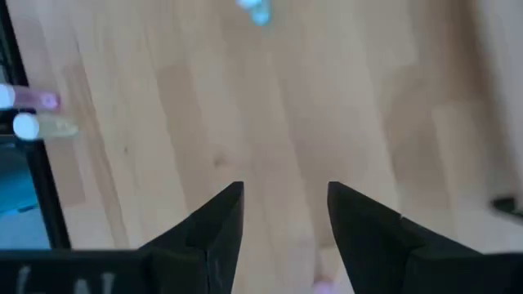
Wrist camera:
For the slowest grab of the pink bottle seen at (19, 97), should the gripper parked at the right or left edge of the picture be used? right
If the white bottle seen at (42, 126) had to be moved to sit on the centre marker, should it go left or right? right
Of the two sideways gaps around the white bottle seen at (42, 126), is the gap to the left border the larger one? no
